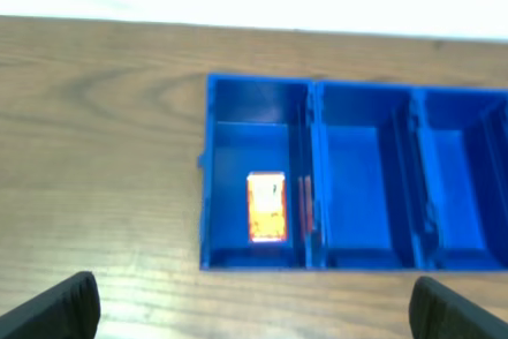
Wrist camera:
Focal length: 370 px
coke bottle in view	no
